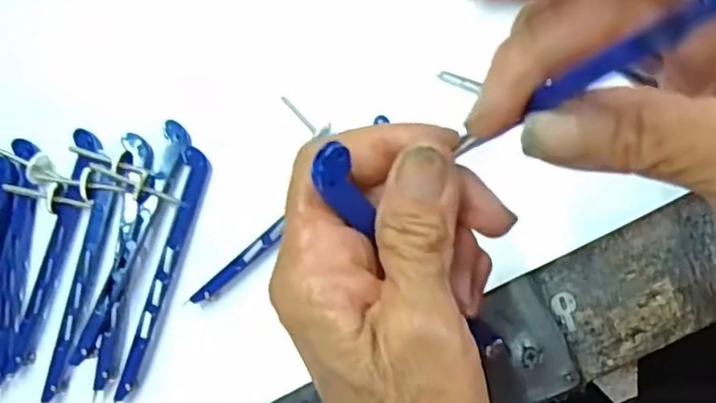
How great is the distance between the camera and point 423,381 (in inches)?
5.99

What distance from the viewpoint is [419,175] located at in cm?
17.2

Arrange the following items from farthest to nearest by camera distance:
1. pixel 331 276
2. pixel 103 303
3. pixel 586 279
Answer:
pixel 103 303
pixel 586 279
pixel 331 276

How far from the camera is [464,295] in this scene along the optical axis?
0.612 ft

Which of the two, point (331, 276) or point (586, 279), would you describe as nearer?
point (331, 276)

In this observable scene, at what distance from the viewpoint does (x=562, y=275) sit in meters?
0.27

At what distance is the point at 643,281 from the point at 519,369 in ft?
0.22

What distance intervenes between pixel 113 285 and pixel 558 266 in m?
0.20

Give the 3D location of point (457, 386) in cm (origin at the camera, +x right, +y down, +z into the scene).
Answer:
(2.5, 4.6, 15.3)

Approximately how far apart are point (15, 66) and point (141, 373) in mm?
172

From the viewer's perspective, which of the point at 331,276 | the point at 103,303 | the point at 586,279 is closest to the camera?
the point at 331,276

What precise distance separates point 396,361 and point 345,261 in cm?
3.0

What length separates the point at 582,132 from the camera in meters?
0.15

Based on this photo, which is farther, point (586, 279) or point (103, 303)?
point (103, 303)

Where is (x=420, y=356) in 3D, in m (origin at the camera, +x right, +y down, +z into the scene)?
(0.016, 0.038, 0.152)

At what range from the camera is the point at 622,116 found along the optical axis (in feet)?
0.49

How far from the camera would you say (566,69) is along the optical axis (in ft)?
0.51

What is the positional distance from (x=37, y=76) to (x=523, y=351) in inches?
11.09

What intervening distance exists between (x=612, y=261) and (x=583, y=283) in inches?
0.62

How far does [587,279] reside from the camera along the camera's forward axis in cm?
27.1

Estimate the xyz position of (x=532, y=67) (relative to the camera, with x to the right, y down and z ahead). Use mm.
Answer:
(42, -31, 156)

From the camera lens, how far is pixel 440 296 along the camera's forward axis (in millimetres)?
160
